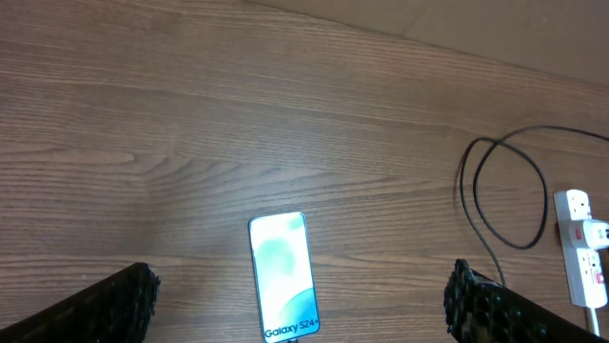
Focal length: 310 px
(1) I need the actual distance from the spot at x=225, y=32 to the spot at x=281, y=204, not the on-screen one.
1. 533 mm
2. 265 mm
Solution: 2
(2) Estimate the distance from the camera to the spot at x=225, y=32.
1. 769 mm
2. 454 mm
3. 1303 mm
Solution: 2
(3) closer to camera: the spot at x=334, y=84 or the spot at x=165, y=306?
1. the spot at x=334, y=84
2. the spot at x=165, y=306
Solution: 2
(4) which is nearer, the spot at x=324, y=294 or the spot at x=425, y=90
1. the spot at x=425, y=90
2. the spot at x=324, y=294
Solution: 2
